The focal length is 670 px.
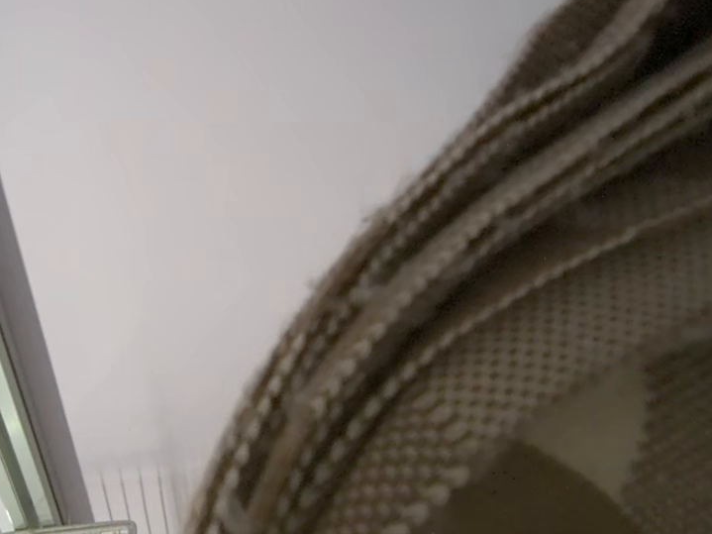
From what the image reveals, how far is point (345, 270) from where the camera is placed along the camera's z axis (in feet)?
0.27

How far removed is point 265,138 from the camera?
12.95 inches

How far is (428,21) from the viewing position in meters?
0.32

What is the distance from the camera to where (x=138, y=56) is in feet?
0.95

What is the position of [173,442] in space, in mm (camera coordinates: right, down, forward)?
(-122, 110, 427)

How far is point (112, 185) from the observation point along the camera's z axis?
31.7 cm

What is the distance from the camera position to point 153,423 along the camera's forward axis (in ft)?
1.36

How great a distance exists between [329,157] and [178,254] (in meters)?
0.09

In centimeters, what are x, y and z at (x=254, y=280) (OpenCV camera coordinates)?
(-5.8, 0.7, 37.3)

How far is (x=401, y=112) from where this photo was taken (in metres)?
0.34

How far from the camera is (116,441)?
0.41 metres

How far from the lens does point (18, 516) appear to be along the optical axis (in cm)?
38.4

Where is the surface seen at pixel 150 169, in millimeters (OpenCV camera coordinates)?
(-101, -45, 318)

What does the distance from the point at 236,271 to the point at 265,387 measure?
0.959 feet
